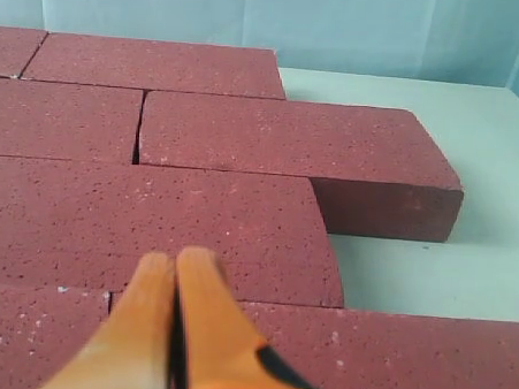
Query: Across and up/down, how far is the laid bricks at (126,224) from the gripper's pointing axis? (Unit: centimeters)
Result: Left: 3.0 centimeters, then down: 9.3 centimeters
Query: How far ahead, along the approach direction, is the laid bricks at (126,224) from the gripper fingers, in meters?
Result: 0.201 meters
